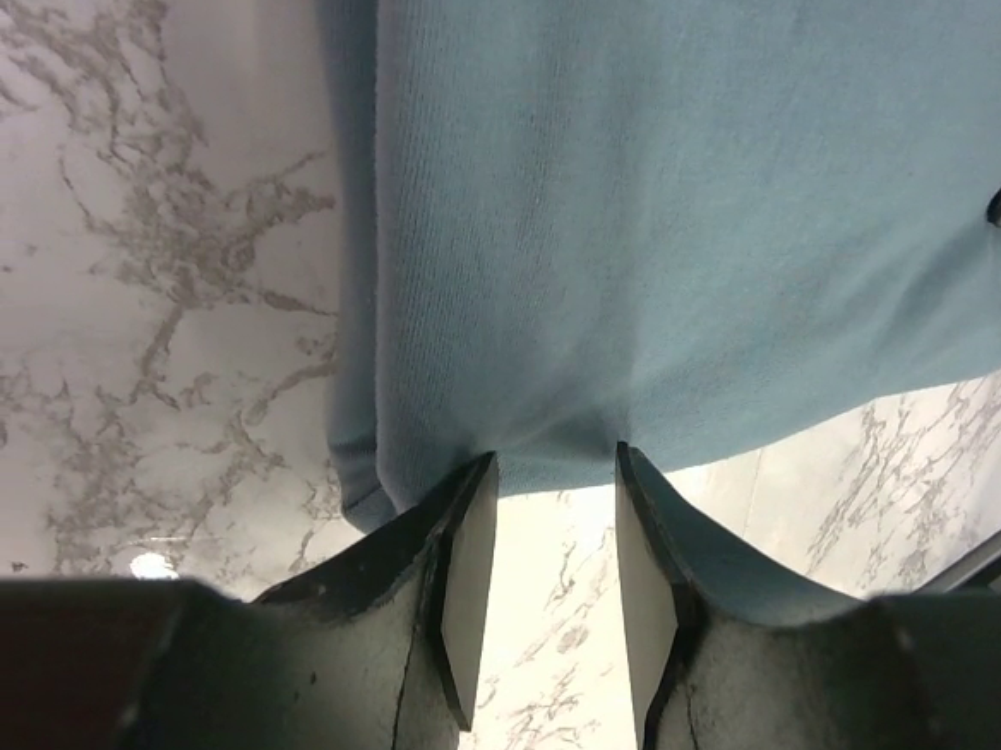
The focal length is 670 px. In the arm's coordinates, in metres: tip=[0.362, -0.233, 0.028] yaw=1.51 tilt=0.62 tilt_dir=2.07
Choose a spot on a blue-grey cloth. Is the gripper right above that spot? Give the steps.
Blue-grey cloth: at (669, 206)
Going straight down, the gripper lands at: (542, 454)
Gap right in the picture ≈ 0.026 m
Gap up in the picture ≈ 0.054 m
Picture right, in the arm's axes = (cos(yaw), sin(yaw)) = (cos(1.51), sin(1.51)) = (0.061, 0.998)
Picture up, in the arm's axes = (-sin(yaw), cos(yaw)) = (-0.998, 0.061)
Move = gap right * picture right + gap up * picture up = 0.026 * (0.061, 0.998) + 0.054 * (-0.998, 0.061) = (-0.052, 0.029) m
Target = tip + move = (0.362, -0.233) + (-0.052, 0.029) = (0.310, -0.204) m
Length of the move = sqrt((-0.052)^2 + 0.029^2) = 0.060 m
Lined up (within 0.02 m)? 0.060 >= 0.02, so no
